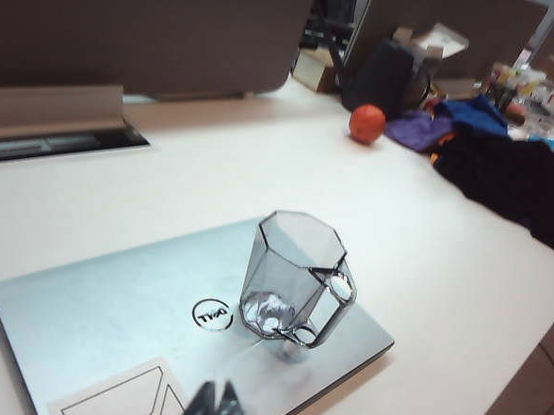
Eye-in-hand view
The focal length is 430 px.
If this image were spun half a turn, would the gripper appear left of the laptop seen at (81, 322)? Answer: yes
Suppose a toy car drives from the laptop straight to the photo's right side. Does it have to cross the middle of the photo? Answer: yes
